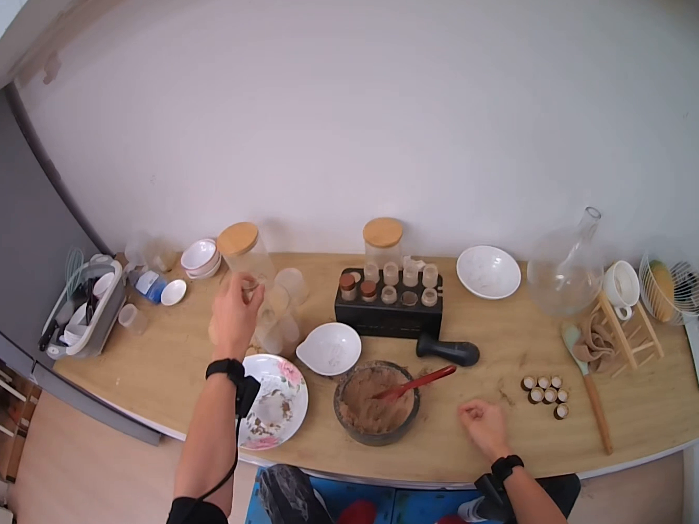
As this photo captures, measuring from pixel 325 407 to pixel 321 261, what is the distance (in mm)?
380

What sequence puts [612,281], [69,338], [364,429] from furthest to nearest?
[69,338] → [612,281] → [364,429]

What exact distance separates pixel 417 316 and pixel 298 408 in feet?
0.933

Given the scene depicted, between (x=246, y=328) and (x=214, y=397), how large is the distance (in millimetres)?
124

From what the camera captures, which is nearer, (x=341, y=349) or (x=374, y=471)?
(x=374, y=471)

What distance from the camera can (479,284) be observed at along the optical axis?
0.709 m

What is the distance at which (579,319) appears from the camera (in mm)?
569

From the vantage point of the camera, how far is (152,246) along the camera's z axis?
85.5 cm

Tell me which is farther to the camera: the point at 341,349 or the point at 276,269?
the point at 276,269

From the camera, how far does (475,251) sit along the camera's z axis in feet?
2.332

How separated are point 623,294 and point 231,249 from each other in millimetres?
906

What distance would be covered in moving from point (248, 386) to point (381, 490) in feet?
2.553

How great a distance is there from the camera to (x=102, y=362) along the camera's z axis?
26.33 inches

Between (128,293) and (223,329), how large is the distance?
0.639m

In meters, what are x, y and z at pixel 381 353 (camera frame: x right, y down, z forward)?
(0.066, 0.185, 0.633)

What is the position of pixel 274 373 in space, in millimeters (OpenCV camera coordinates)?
(-149, 219, 598)

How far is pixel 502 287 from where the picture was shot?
0.668 m

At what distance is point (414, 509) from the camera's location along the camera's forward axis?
81.7 cm

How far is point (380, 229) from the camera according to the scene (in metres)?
0.681

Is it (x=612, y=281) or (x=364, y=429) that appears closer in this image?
(x=364, y=429)

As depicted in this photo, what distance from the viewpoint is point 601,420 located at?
1.388 ft

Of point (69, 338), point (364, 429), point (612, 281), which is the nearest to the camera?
point (364, 429)

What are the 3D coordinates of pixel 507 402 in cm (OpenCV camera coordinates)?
(30.2, 26.3, 51.4)
